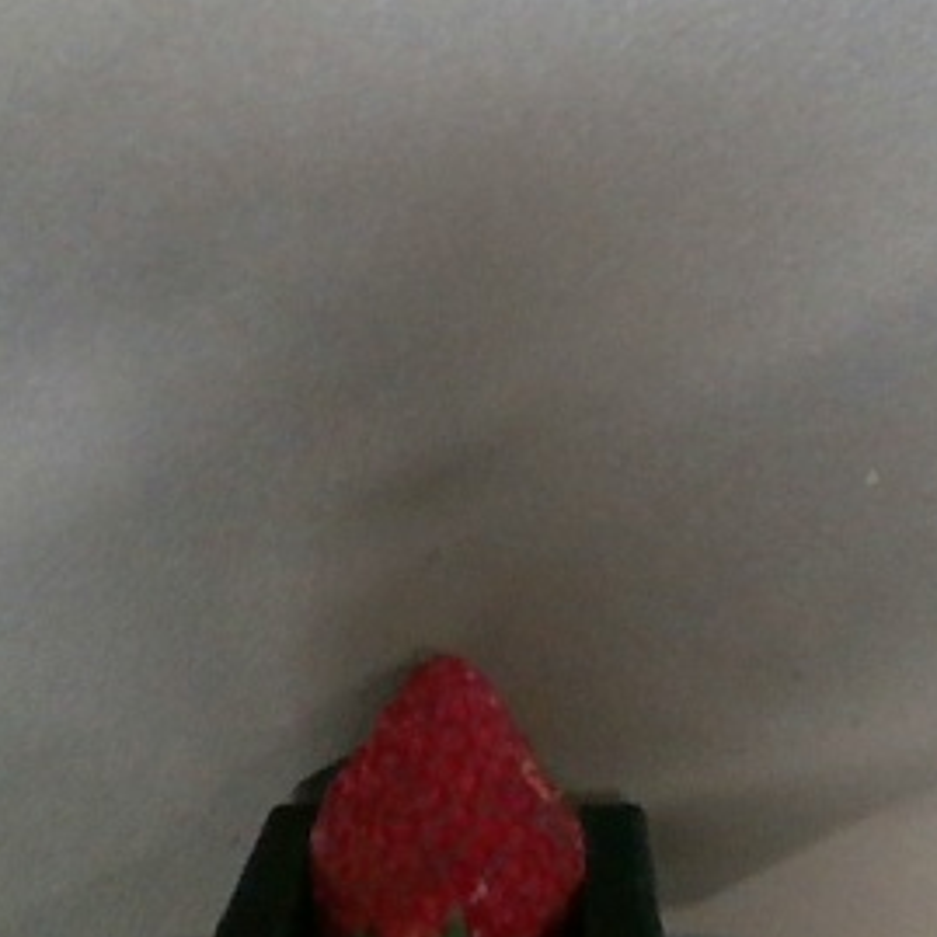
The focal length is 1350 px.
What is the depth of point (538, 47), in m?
0.133
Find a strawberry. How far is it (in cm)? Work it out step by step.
Pixel: (447, 841)
Edges: (311, 860), (583, 860)
Span in the image = 583 − 311 = 272 px
Actual span ≈ 2.8 cm
Distance = focal length × actual span ÷ span in the image = 1350 × 2.8 ÷ 272 = 13.9 cm
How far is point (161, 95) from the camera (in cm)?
13.3
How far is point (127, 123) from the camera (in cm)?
13.3
